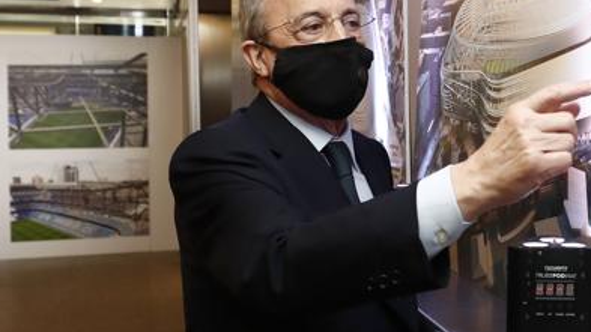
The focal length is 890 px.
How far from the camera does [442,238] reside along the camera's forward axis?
1148 millimetres

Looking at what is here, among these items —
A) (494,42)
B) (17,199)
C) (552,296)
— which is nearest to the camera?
(552,296)

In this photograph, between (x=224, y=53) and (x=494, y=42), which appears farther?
(x=224, y=53)

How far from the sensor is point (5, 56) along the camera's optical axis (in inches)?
401

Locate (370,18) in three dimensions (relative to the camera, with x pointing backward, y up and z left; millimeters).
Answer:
(-3183, 529, -273)

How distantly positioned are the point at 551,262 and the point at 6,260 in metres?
9.46

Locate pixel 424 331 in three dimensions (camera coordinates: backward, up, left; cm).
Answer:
(-187, -35, -28)

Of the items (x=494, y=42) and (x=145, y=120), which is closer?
(x=494, y=42)

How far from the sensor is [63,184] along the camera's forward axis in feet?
34.0

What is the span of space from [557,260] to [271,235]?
555mm

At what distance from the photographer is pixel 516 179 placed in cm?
112

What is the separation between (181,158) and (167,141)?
9.25m

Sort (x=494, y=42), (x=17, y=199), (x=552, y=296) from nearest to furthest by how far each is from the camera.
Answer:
(x=552, y=296), (x=494, y=42), (x=17, y=199)

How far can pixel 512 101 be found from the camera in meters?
1.88

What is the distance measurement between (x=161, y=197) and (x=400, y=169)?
7.88 meters

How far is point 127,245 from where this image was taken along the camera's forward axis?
10574mm

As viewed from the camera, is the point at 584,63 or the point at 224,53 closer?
the point at 584,63

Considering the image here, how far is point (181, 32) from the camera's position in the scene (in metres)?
12.2

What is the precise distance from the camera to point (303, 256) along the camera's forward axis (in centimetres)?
117

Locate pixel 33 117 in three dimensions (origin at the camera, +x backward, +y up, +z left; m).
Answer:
(-10.26, 0.54, 2.87)

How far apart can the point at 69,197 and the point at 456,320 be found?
29.6ft

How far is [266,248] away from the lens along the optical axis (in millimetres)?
1219

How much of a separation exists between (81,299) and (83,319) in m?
0.75
